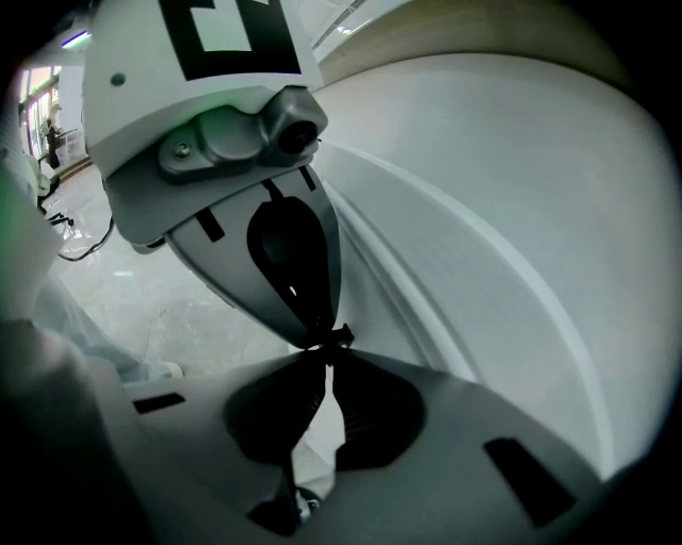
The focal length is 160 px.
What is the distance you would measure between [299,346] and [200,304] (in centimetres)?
70.2

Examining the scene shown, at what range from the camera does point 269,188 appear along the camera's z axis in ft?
0.225

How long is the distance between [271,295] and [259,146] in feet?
0.212

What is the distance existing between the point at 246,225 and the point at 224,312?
2.233ft

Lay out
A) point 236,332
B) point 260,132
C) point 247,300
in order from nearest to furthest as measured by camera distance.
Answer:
point 260,132 < point 247,300 < point 236,332

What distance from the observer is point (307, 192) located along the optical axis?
0.086m

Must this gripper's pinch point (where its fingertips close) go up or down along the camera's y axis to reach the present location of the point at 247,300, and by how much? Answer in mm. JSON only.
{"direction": "up", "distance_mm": 40}

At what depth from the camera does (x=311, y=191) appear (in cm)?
9.0

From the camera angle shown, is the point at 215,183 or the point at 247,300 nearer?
the point at 215,183

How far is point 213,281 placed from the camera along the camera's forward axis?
5.5 cm

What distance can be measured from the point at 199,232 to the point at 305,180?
6.3 cm

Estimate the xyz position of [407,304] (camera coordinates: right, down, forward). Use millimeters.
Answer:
(40, 19, 86)

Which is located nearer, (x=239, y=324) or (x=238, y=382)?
(x=238, y=382)

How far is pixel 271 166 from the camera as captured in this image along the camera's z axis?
60 mm

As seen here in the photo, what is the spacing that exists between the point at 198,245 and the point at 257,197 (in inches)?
1.25

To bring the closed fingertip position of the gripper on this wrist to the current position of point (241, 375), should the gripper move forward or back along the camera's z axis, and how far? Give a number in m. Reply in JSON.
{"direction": "back", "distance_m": 0.046}

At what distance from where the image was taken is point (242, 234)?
0.061m

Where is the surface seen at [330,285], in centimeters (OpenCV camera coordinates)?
(-0.5, 1.0, 11.1)

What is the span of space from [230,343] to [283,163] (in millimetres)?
675

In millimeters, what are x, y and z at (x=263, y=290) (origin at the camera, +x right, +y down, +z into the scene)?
(-35, 9, 72)

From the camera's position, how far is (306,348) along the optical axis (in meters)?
0.101

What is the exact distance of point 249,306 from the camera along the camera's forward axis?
0.068 meters

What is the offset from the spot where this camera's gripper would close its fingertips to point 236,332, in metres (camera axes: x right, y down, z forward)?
(-0.388, 0.186, 0.438)

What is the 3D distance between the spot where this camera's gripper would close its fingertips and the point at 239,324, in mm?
619

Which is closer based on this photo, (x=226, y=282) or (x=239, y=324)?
(x=226, y=282)

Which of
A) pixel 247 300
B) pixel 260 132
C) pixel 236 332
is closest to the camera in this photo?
pixel 260 132

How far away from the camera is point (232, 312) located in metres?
0.578
